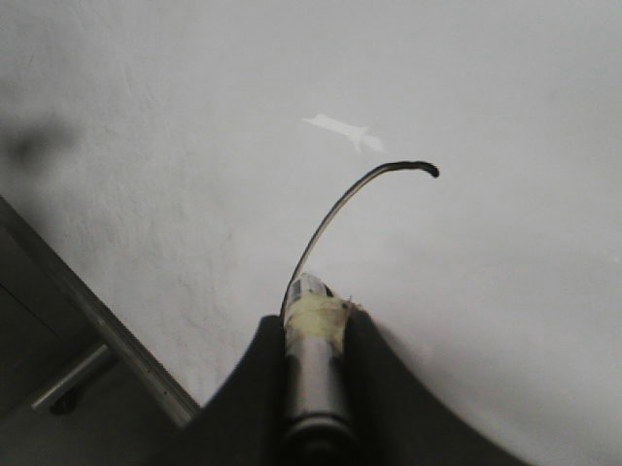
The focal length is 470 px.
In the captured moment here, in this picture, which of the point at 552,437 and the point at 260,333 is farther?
the point at 552,437

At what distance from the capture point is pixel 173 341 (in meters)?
0.273

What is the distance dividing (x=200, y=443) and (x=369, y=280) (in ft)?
0.429

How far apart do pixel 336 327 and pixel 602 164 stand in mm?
95

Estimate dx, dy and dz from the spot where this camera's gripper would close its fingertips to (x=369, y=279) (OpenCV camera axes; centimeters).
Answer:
(2.1, -0.9, 7.3)

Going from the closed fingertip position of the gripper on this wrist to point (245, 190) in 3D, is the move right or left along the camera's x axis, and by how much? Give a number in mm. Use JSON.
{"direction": "left", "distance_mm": 35}

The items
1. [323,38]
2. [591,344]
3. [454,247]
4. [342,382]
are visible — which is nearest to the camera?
[342,382]

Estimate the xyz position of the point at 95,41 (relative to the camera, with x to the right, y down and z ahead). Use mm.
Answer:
(-143, -119, 313)

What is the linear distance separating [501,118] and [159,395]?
233 millimetres

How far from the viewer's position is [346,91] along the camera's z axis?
0.633 ft

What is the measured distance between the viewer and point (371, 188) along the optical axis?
188mm

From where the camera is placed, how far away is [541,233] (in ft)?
0.495

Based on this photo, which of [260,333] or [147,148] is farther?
[147,148]

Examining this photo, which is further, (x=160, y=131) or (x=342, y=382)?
(x=160, y=131)

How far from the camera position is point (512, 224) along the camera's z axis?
0.512 ft

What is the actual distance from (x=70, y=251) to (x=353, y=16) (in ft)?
0.876

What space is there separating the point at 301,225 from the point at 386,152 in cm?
5.2

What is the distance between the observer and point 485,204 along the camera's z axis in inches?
6.34

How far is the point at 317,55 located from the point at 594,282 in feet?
0.439

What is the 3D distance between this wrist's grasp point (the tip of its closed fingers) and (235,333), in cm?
13.2

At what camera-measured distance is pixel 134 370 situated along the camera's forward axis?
0.951 feet

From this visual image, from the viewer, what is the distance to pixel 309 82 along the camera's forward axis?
0.669ft

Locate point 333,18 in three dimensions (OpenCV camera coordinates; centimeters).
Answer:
(0.8, -8.3, 19.5)

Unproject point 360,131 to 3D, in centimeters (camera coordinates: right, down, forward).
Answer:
(1.8, -3.6, 19.0)

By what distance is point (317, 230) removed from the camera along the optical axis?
20.5 centimetres

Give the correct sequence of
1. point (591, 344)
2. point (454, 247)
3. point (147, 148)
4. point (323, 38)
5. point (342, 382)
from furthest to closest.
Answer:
point (147, 148) > point (323, 38) > point (454, 247) > point (591, 344) > point (342, 382)

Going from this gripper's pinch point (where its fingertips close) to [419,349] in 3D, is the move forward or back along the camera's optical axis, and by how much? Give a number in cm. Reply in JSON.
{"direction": "forward", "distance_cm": 6.2}
